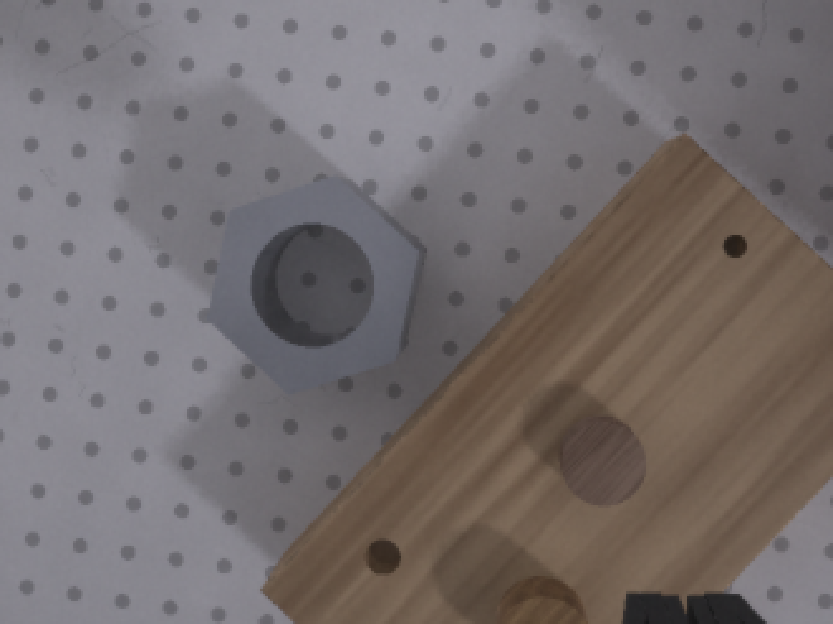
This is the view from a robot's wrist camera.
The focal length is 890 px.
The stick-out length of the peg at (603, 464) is 6 mm.
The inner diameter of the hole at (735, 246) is 5 mm.
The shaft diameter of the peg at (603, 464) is 16 mm.
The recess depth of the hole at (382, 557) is 6 mm.
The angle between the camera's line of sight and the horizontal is 83 deg.
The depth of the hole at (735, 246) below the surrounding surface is 7 mm.
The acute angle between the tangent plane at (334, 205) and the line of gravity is 90 deg.
